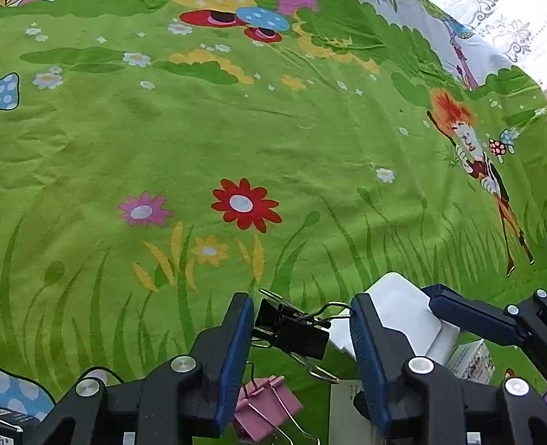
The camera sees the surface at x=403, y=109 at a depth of 0.320 m.
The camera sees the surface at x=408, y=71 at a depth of 0.364 m.
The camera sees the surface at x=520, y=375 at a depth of 0.252 m.
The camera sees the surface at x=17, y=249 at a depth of 0.125 m.
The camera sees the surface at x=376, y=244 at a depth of 0.225 m.
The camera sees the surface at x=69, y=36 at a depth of 0.178 m.
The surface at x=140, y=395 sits 0.072 m from the camera.
